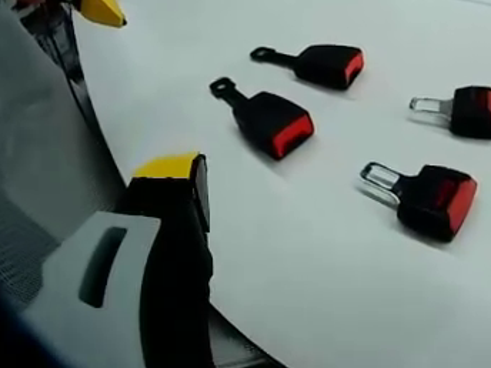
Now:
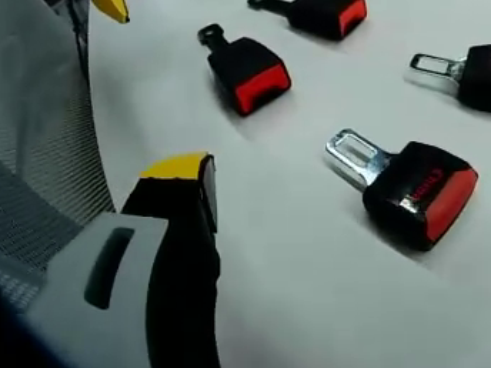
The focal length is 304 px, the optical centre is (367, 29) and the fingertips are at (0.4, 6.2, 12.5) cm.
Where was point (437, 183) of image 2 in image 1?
[451, 191]
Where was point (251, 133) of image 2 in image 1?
[286, 172]
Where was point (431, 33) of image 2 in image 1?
[419, 76]
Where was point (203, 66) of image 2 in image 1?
[223, 117]
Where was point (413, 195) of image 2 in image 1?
[435, 202]
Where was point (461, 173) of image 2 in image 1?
[466, 183]
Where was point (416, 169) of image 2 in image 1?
[433, 184]
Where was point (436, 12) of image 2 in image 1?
[420, 58]
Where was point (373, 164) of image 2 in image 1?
[398, 186]
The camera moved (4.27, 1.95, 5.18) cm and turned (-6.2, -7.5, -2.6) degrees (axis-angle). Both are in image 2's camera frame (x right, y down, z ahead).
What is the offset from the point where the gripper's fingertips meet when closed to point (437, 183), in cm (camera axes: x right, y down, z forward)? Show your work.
Same point in image 1: (451, 191)
Lens distortion: too large to triangulate
Depth by eye ≈ 13.5 cm
Right of the camera ≈ 3.5 cm
Down from the camera ≈ 7.7 cm
Offset = (right, down, depth) - fingertips = (3.5, 7.7, 13.5) - (0.4, 6.2, 12.5) = (3.1, 1.5, 1.0) cm
If I closed now, would that point be between the fingertips? maybe
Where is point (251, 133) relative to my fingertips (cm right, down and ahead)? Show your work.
Same point in image 1: (286, 172)
Lens distortion: large, but it mostly cancels out here
With the camera's turn undone = (286, 172) rotated by (6.2, 7.5, 2.6) degrees = (325, 128)
Shift in x = 325 - 251 = 74 px
Pixels from centre = 325 - 367 = -42 px
Depth = (focal length × move right - pixels from centre × move ahead) / shift = (304 × 4.27 - (-42) × 5.18) / 74 = (1298.08 - (-217.56)) / 74 = 1515.64 / 74 = 20.5 cm
Right of the camera ≈ -8.6 cm
Down from the camera ≈ 7.7 cm
Offset = (right, down, depth) - fingertips = (-8.6, 7.7, 20.5) - (0.4, 6.2, 12.5) = (-9.0, 1.5, 8.0) cm
If I closed now, would that point be between the fingertips? no
